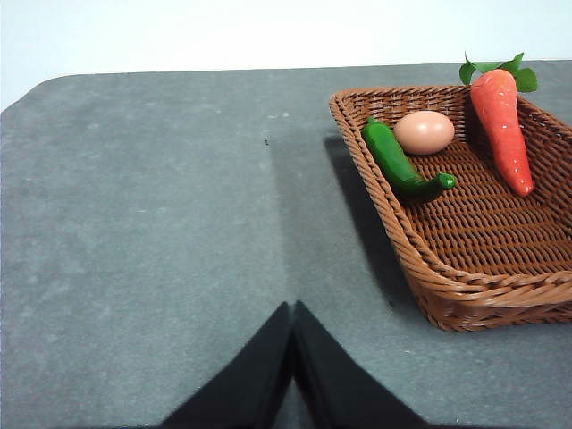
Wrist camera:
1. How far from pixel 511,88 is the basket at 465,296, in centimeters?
Approximately 28.4 cm
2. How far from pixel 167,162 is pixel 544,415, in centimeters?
Approximately 38.1 cm
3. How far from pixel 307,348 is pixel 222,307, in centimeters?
Approximately 18.9 cm
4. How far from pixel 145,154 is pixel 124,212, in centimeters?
Approximately 11.1 cm
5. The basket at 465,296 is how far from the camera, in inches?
Approximately 7.9 in
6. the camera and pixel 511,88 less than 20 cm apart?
No
